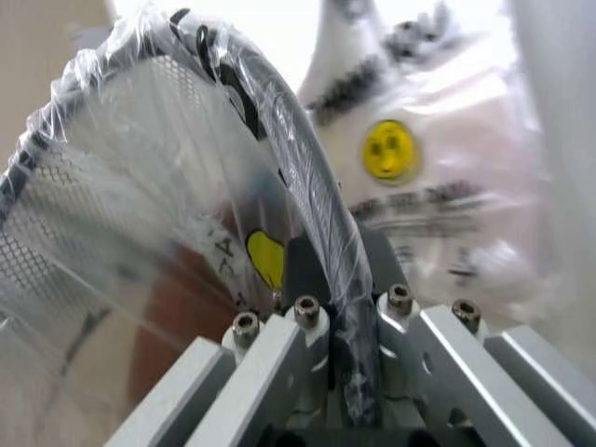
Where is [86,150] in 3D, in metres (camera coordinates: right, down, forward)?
(-0.113, -0.031, 0.163)

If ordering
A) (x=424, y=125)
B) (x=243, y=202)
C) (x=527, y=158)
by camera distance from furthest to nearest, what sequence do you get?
(x=424, y=125) > (x=527, y=158) > (x=243, y=202)

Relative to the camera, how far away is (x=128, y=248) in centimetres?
18.5

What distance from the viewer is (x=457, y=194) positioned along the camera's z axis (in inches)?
13.18

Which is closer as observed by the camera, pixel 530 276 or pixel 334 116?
pixel 530 276

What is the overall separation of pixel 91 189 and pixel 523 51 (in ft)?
1.182

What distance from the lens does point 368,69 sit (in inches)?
16.21

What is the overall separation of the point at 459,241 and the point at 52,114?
1.230ft

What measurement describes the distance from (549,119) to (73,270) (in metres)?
0.427

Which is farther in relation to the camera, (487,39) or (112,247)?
(487,39)

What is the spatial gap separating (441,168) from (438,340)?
305mm

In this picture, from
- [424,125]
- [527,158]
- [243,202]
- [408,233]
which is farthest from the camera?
[408,233]

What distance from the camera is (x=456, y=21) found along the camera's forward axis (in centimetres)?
29.5

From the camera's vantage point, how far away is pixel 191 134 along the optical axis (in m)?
0.156

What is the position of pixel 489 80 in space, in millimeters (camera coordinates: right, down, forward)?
(183, -103, 282)

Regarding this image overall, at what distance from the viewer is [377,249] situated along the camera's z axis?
0.383 feet

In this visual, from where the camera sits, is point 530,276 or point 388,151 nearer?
point 530,276

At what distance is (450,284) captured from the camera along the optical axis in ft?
1.237

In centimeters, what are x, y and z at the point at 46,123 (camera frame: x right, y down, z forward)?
(-13.1, -4.1, 15.8)

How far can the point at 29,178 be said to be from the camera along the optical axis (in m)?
0.165

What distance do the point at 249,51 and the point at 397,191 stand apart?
0.348 metres

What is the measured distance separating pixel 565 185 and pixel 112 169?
40.8cm

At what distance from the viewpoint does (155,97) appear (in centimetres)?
14.8
